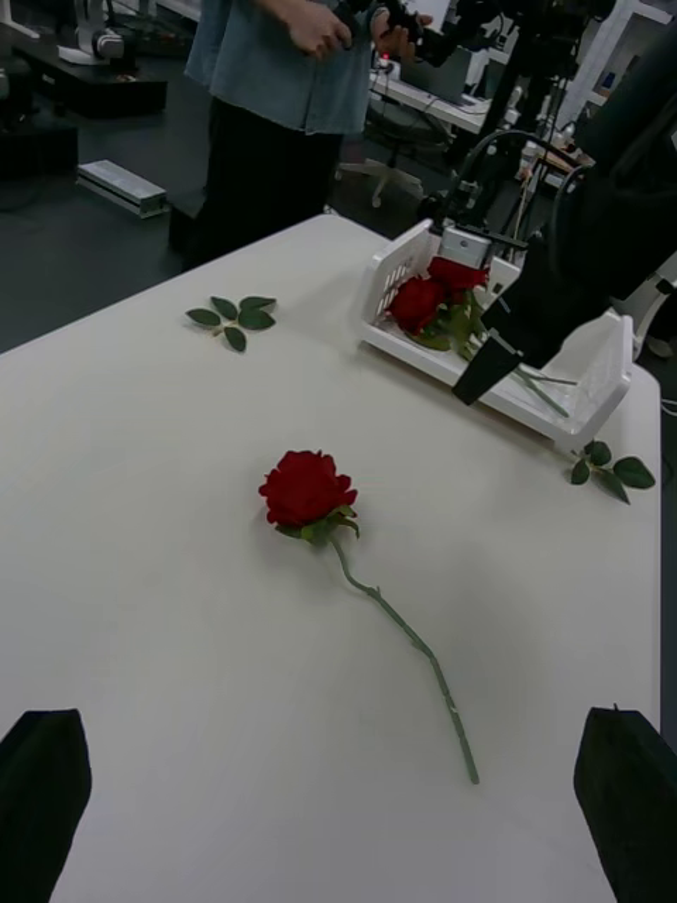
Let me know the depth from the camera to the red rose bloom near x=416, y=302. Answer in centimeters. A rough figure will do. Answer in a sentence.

In this image, the depth of the red rose bloom near x=416, y=302 is roughly 80 cm.

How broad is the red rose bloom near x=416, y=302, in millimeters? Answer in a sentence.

The estimated width of the red rose bloom near x=416, y=302 is 63 mm.

